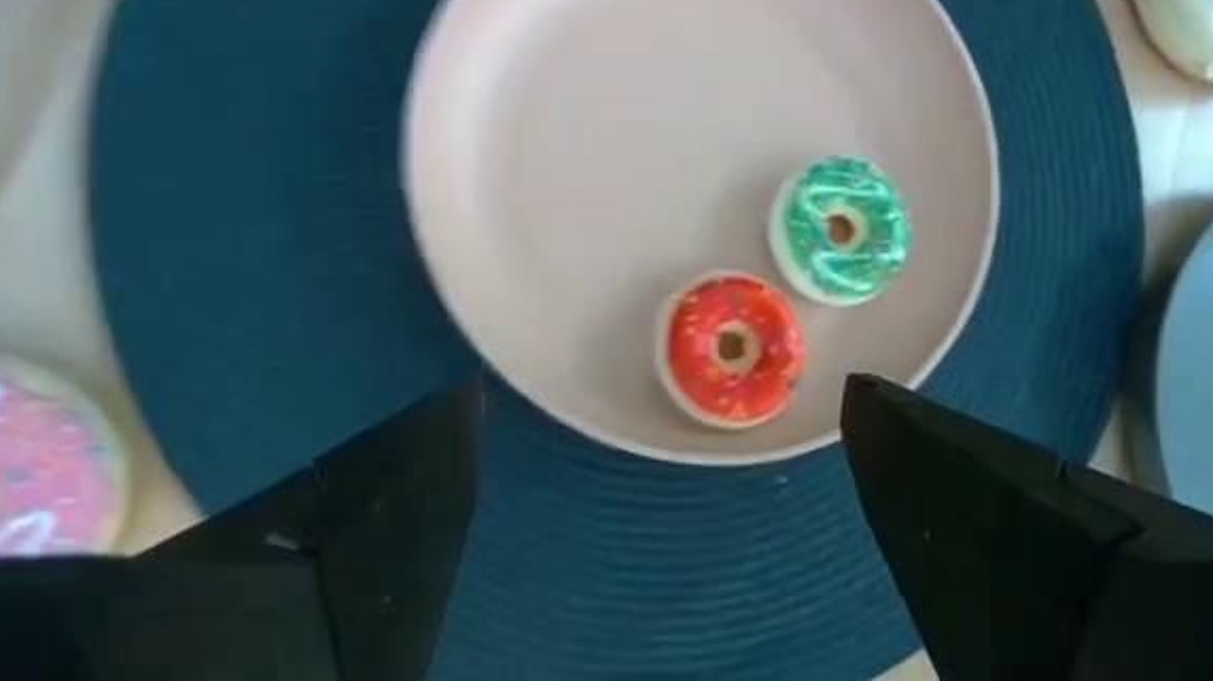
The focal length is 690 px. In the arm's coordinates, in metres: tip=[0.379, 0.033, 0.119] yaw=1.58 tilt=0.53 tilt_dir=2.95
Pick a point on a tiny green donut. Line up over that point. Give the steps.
Tiny green donut: pixel (840, 217)
Where the gripper would land: (609, 410)
Gap right in the image ~ 0.080 m
Gap up in the image ~ 0.064 m
Image right, in the arm's axes = (cos(yaw), sin(yaw)) = (cos(1.58), sin(1.58)) = (-0.009, 1.000)
Image up, in the arm's axes = (-sin(yaw), cos(yaw)) = (-1.000, -0.009)
Move = gap right * image right + gap up * image up = 0.080 * (-0.009, 1.000) + 0.064 * (-1.000, -0.009) = (-0.065, 0.079) m
New position = tip + move = (0.379, 0.033) + (-0.065, 0.079) = (0.314, 0.112) m
Length of the move = sqrt((-0.065)**2 + 0.079**2) = 0.102 m
Lined up before the move (within 0.02 m)? 0.102 >= 0.02, so no
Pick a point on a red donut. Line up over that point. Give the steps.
Red donut: pixel (732, 344)
Where the gripper would land: (609, 410)
Gap right in the image ~ 0.040 m
Gap up in the image ~ 0.021 m
Image right, in the arm's axes = (cos(yaw), sin(yaw)) = (cos(1.58), sin(1.58)) = (-0.009, 1.000)
Image up, in the arm's axes = (-sin(yaw), cos(yaw)) = (-1.000, -0.009)
Move = gap right * image right + gap up * image up = 0.040 * (-0.009, 1.000) + 0.021 * (-1.000, -0.009) = (-0.021, 0.040) m
New position = tip + move = (0.379, 0.033) + (-0.021, 0.040) = (0.358, 0.073) m
Length of the move = sqrt((-0.021)**2 + 0.040**2) = 0.045 m
Lined up before the move (within 0.02 m)? 0.045 >= 0.02, so no
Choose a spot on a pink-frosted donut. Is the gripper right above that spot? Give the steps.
Pink-frosted donut: pixel (30, 450)
Where the gripper would land: (609, 410)
Gap right in the image ~ -0.156 m
Gap up in the image ~ -0.012 m
Image right, in the arm's axes = (cos(yaw), sin(yaw)) = (cos(1.58), sin(1.58)) = (-0.009, 1.000)
Image up, in the arm's axes = (-sin(yaw), cos(yaw)) = (-1.000, -0.009)
Move = gap right * image right + gap up * image up = -0.156 * (-0.009, 1.000) + (-0.012) * (-1.000, -0.009) = (0.013, -0.156) m
New position = tip + move = (0.379, 0.033) + (0.013, -0.156) = (0.392, -0.123) m
Length of the move = sqrt(0.013**2 + (-0.156)**2) = 0.157 m
Lined up (within 0.02 m)? 0.157 >= 0.02, so no
